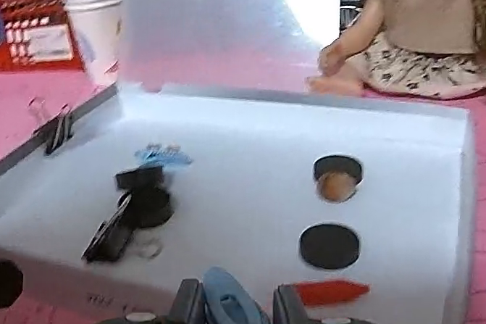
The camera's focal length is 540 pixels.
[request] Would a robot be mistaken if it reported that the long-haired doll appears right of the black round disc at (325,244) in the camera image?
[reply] no
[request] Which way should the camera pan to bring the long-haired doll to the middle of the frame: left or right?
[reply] right
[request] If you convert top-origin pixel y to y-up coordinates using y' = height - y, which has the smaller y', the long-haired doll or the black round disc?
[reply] the black round disc
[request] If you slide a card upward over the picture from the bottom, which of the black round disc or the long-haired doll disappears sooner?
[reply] the black round disc
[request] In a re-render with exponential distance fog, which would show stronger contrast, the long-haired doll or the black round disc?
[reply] the black round disc
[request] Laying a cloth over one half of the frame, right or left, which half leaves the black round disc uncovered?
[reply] left
